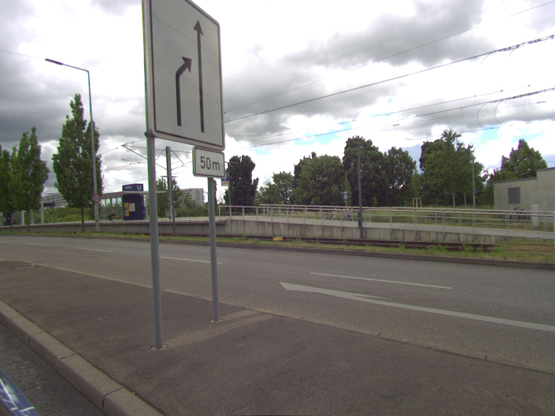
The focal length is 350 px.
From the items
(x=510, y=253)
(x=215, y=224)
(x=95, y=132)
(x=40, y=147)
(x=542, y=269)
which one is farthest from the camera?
(x=40, y=147)

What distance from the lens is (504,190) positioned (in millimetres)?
29881

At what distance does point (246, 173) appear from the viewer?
189ft

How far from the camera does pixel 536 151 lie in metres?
41.7

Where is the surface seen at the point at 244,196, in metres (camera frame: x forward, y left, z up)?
(60.72, 5.74, 2.00)

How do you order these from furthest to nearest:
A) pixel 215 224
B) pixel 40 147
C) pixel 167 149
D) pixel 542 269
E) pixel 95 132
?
1. pixel 40 147
2. pixel 167 149
3. pixel 95 132
4. pixel 215 224
5. pixel 542 269

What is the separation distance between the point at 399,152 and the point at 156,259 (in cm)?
4311

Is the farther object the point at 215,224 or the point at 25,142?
the point at 25,142

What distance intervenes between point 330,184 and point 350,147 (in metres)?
5.70

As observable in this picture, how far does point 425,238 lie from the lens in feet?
53.2

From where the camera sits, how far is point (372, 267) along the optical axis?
8.86m

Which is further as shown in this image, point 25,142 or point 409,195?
point 409,195

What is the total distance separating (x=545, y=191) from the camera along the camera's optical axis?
25596mm

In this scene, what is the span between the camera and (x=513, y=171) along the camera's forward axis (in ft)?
138

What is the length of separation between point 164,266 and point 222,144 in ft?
20.9

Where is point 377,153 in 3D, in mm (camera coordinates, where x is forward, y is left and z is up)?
(44318, -12740, 6823)

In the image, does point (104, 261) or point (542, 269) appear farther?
point (104, 261)

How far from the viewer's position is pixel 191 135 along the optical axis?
3.83 meters

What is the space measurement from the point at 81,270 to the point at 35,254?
6.09 metres

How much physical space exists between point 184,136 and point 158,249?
11.7 meters

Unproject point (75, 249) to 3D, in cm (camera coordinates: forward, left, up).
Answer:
(1501, 882, -177)

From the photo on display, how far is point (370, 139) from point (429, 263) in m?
39.3

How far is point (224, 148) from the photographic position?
171 inches
